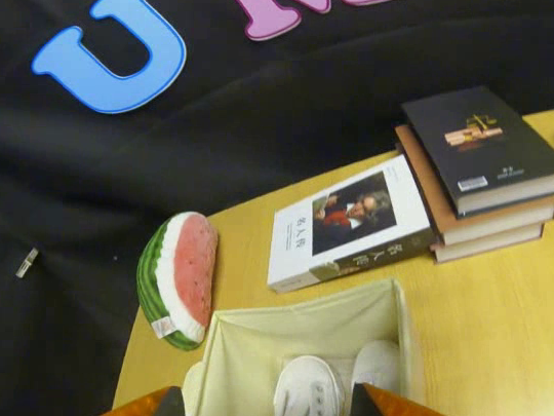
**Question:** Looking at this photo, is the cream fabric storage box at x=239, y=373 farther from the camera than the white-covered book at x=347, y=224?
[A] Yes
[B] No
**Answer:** B

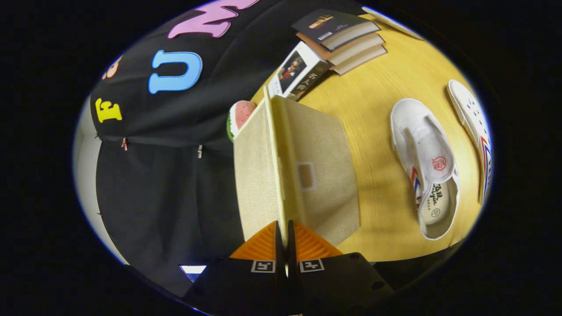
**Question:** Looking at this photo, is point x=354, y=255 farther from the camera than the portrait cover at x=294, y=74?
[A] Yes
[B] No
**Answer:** B

